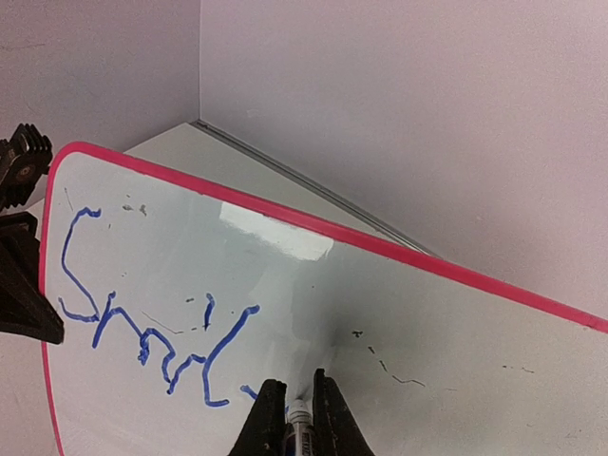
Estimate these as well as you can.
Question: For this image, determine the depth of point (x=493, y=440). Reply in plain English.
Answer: Point (x=493, y=440) appears at a camera distance of 4.9 inches.

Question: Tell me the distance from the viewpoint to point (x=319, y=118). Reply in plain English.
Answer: From the viewpoint of this photo, point (x=319, y=118) is 20.8 inches away.

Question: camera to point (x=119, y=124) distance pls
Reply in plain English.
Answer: Point (x=119, y=124) is at a depth of 21.7 inches.

